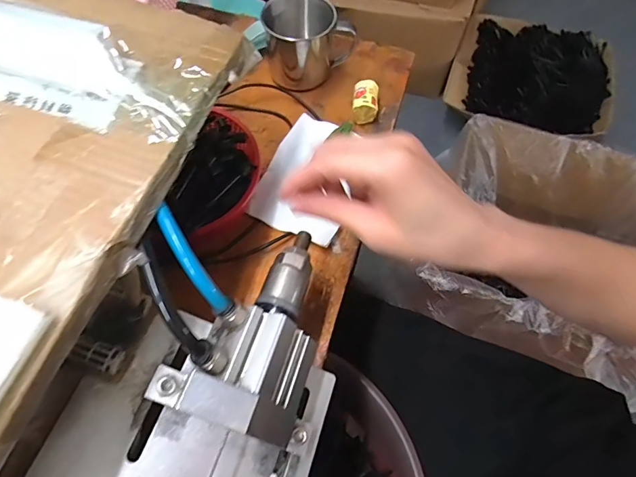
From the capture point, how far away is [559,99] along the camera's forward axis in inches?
47.64

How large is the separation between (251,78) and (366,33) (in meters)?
1.05

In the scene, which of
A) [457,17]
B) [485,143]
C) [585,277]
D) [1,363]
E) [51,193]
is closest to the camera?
[1,363]

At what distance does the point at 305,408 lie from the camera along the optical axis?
0.28 metres

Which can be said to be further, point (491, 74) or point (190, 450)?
point (491, 74)

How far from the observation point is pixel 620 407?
413mm

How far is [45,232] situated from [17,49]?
0.12 metres

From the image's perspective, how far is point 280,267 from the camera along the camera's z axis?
26.7 cm

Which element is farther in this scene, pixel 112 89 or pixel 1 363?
pixel 112 89

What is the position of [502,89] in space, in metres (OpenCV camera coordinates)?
(0.573, -0.461, 1.242)

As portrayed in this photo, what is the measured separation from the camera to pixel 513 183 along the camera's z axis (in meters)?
0.82

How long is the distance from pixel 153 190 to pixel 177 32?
124mm

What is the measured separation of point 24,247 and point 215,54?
0.523ft

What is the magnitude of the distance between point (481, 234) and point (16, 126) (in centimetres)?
26.7

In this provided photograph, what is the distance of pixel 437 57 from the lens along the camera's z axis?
1330 millimetres

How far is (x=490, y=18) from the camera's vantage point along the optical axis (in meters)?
1.42

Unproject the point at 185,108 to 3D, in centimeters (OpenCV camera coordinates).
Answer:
(-7.8, -7.7, 23.0)

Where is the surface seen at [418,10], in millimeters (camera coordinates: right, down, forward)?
(310, -708, 1236)

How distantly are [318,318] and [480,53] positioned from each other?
134.8cm

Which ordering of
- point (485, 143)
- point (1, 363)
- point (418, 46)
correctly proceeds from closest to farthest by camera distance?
point (1, 363) → point (485, 143) → point (418, 46)

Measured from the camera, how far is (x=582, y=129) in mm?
1228

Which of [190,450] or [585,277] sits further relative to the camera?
[585,277]

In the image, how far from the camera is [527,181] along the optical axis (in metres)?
0.82
